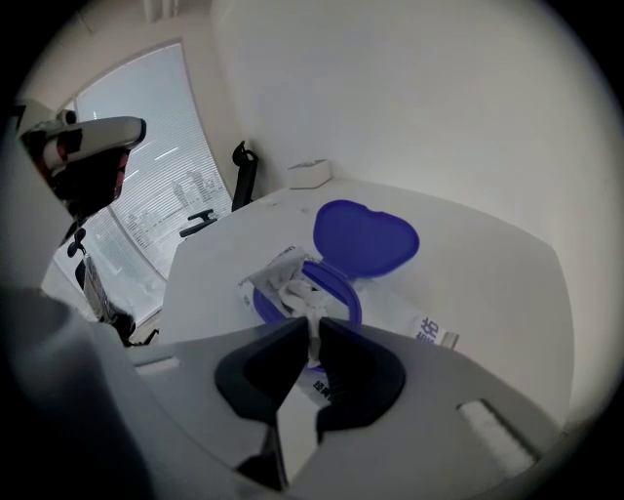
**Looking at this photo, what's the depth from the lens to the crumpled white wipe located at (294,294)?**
The crumpled white wipe located at (294,294) sits about 13.4 centimetres away.

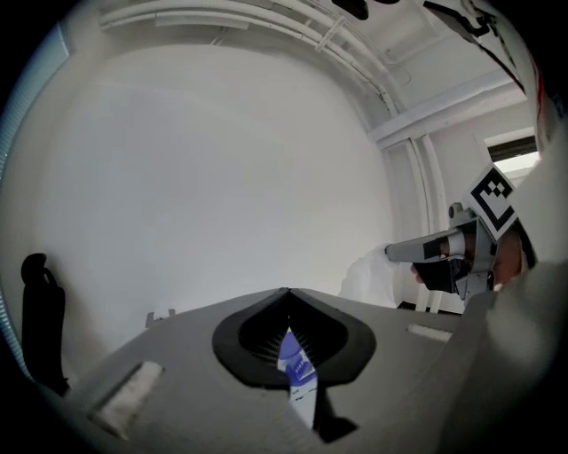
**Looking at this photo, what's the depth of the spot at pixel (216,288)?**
The spot at pixel (216,288) sits about 46.7 centimetres away.

